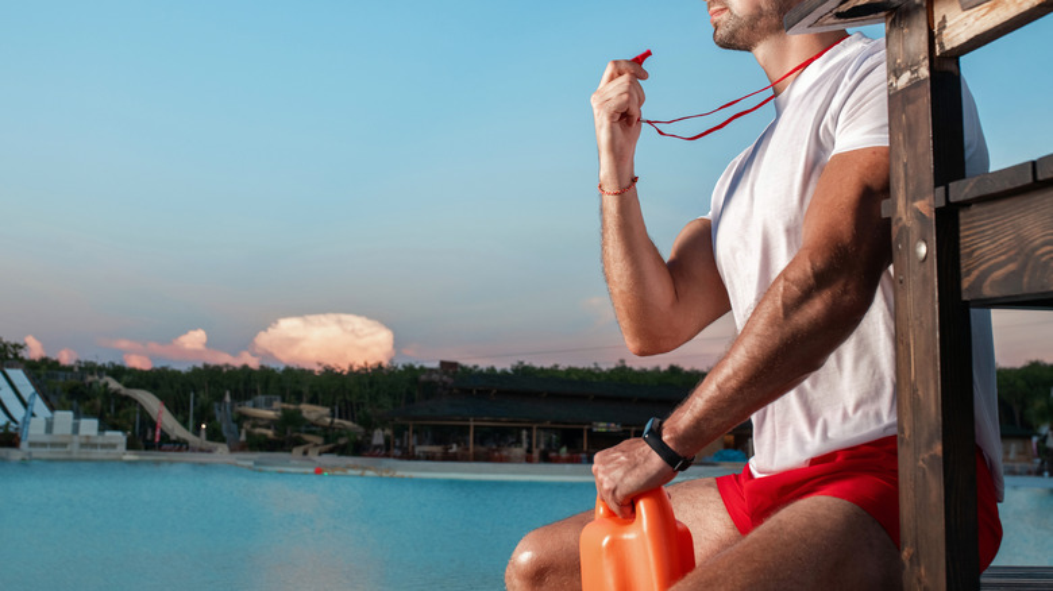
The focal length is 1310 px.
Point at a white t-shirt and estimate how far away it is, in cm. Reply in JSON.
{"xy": [776, 236], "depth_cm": 195.7}
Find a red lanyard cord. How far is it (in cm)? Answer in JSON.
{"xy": [728, 104], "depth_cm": 219.8}
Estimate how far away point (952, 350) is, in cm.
158.0
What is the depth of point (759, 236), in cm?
198.7
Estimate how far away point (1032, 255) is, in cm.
149.9
